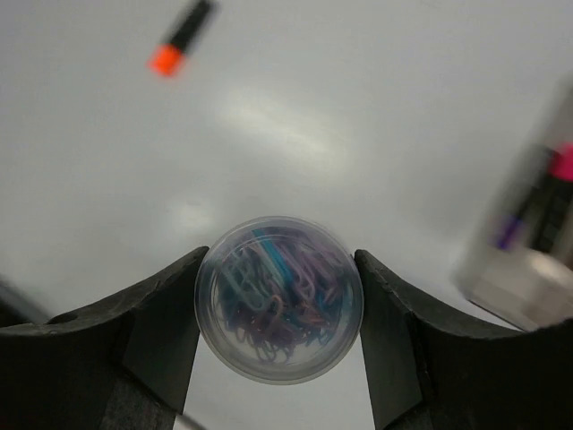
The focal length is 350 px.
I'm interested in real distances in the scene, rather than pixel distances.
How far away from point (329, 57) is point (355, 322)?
343 millimetres

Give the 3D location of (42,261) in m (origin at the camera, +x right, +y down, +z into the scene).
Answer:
(-0.351, 0.067, 0.486)

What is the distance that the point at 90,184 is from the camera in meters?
0.466

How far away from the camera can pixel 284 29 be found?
40.3cm

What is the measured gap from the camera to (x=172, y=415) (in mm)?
105

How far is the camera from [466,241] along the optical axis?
362mm

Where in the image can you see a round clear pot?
[279, 300]

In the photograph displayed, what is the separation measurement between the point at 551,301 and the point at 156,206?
17.72 inches

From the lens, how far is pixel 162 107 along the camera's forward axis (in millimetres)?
440

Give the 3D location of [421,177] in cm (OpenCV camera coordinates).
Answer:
(13.5, -3.7, 37.1)

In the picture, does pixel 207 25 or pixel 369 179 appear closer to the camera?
pixel 369 179

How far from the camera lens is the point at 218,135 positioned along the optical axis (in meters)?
0.423

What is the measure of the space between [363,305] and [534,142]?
0.326 meters

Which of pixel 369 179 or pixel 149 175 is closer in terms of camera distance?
pixel 369 179

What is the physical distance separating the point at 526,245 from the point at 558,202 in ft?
0.160

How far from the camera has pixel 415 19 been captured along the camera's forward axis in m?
0.371

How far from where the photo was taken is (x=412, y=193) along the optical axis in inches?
14.70

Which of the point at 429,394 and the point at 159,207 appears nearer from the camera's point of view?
the point at 429,394
